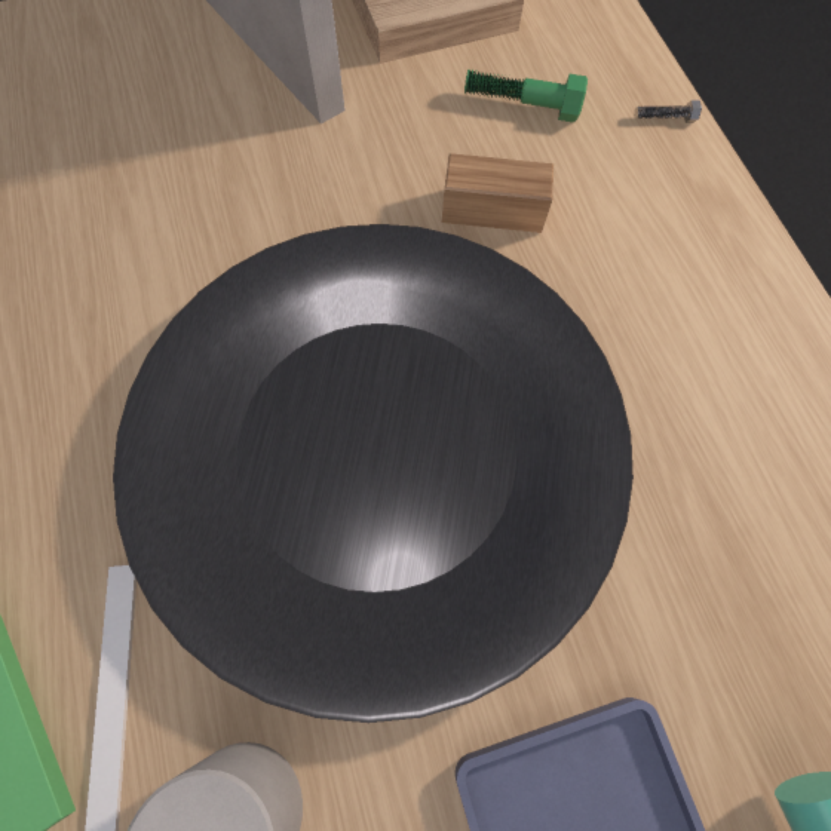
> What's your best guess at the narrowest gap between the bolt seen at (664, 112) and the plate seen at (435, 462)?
6.5 inches
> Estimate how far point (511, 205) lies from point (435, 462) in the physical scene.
6.5 inches
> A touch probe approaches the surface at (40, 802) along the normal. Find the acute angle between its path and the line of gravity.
0 degrees
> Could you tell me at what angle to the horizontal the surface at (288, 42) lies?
90 degrees
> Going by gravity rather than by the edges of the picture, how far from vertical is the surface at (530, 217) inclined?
0 degrees
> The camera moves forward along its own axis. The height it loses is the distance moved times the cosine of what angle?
21 degrees
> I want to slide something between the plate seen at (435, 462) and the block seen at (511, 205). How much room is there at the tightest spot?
1.0 inches
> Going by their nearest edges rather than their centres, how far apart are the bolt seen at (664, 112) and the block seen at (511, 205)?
3.8 inches
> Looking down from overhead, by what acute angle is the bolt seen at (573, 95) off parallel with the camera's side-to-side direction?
12 degrees
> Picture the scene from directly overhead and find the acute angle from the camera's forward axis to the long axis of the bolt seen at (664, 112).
86 degrees
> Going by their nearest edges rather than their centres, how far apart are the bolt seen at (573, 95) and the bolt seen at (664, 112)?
1.5 inches
